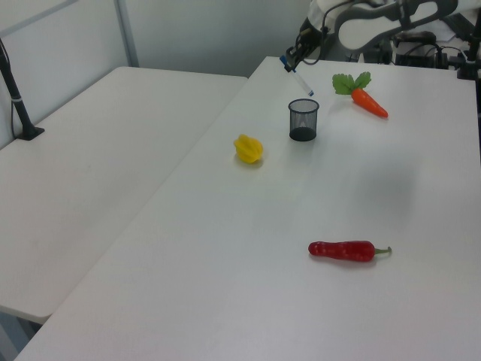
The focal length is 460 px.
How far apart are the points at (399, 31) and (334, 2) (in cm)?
18.7
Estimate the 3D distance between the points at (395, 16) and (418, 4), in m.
0.049
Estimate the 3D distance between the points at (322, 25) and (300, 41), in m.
0.086
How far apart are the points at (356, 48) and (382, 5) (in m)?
0.113
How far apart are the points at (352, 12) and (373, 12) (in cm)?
4.6
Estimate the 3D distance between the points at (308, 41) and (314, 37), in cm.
2.0
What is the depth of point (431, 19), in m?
0.929
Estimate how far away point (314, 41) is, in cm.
117.6
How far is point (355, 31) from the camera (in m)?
0.995
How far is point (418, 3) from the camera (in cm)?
91.7
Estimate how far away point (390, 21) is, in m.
0.958
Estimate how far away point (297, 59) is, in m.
1.249
